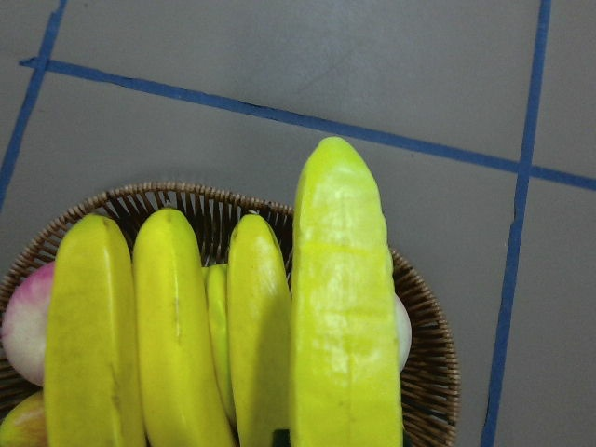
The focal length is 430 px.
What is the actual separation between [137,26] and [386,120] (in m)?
0.245

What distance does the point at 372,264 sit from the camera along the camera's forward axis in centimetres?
12.7

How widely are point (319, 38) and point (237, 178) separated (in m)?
0.153

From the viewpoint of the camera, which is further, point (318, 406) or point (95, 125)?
point (95, 125)

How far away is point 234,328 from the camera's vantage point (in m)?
0.174

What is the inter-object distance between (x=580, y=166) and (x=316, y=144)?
0.778 feet

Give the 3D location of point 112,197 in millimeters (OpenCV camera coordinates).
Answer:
(-122, -16, 281)

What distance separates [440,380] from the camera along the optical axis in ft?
0.916

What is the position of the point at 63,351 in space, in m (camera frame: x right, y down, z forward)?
(-0.080, 0.044, 0.146)

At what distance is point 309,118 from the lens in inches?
15.21

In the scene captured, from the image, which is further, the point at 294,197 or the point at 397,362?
the point at 294,197

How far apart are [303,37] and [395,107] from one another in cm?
10.8

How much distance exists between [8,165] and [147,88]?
5.45 inches

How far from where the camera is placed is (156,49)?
0.395m

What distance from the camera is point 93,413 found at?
14.1cm

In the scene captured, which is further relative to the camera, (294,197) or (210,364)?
(294,197)

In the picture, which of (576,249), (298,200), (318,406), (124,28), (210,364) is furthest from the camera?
(124,28)

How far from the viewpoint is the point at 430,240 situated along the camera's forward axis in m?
0.372

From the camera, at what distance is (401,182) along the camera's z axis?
1.245 feet

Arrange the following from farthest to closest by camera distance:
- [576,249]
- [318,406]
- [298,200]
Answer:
1. [576,249]
2. [298,200]
3. [318,406]

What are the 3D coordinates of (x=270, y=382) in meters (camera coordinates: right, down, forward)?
(-0.011, 0.061, 0.164)

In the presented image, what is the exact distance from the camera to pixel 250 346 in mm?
169

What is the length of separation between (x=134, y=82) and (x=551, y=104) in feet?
1.247
